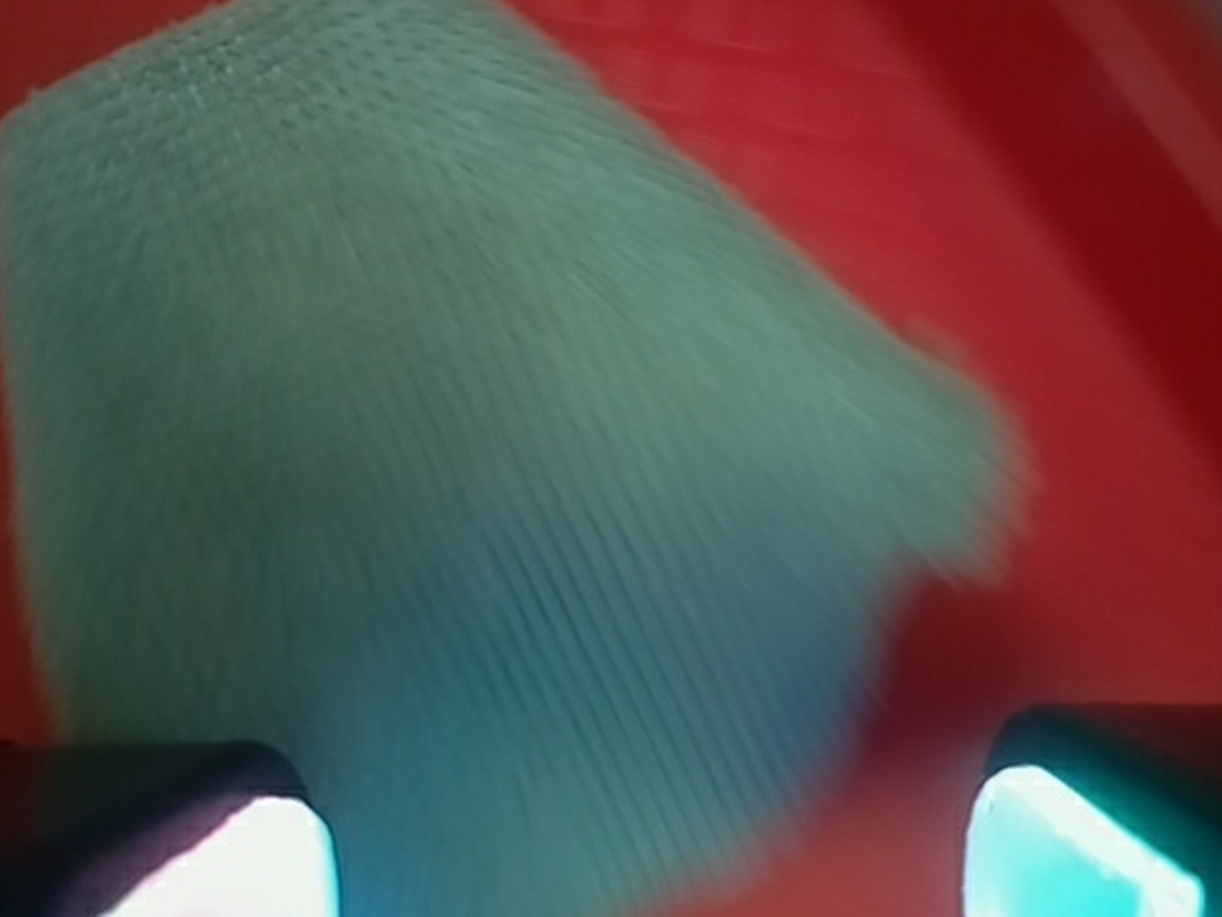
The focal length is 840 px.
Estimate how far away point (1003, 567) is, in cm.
9.8
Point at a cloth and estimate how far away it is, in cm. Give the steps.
Position in the image: (473, 483)
Edges: (118, 54), (743, 851)
Size in pixels = sqrt((743 - 118)^2 + (851 - 54)^2) = 1013 px
True size ≈ 11.7 cm
Distance from the camera = focal length * true size / size in pixels = 840 * 11.7 / 1013 = 9.7 cm
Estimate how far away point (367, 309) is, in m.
0.09
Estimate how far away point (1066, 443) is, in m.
0.10
